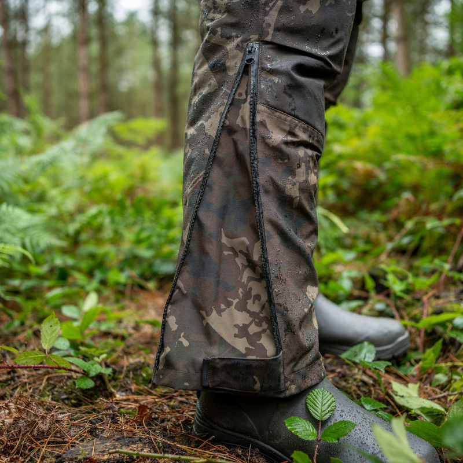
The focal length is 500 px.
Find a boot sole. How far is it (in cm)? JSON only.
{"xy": [381, 350], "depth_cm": 71.7}
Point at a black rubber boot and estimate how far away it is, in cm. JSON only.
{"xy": [357, 331], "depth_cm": 74.3}
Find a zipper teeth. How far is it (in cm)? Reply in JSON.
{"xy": [201, 196], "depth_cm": 56.8}
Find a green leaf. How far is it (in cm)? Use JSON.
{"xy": [337, 430], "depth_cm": 52.5}
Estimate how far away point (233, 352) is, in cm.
54.1
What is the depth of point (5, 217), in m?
0.870
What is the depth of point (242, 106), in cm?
56.1
